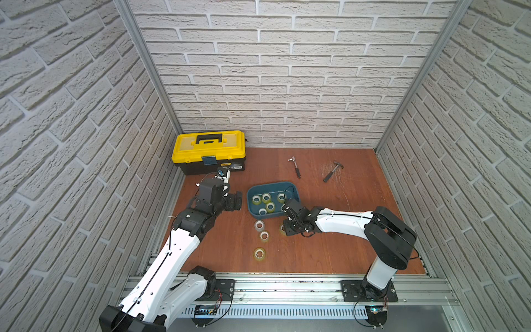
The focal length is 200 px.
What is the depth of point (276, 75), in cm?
92.2
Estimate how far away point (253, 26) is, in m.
0.766
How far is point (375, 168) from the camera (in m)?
1.145
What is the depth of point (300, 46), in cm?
82.4
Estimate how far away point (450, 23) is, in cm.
73.8
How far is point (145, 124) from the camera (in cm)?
86.2
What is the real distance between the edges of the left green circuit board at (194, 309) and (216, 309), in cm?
9.1
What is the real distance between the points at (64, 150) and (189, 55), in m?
0.580
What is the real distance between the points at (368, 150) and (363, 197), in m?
0.355
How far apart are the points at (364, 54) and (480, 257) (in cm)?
84.8
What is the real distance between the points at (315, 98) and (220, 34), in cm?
51.1
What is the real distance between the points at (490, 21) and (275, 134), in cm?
91.3
